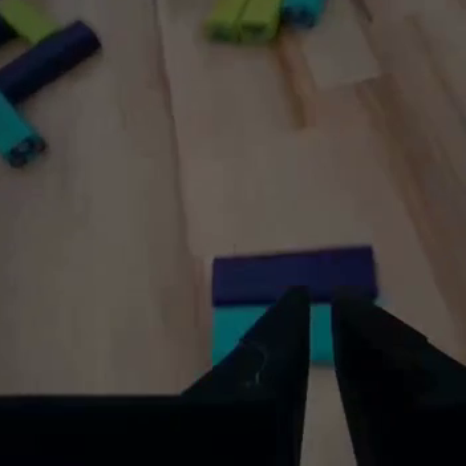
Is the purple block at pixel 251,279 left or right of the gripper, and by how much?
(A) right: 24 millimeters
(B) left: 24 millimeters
(B)
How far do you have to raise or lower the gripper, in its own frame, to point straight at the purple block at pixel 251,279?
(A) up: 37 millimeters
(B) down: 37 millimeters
(B)
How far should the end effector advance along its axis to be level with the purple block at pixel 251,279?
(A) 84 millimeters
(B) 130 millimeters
(A)
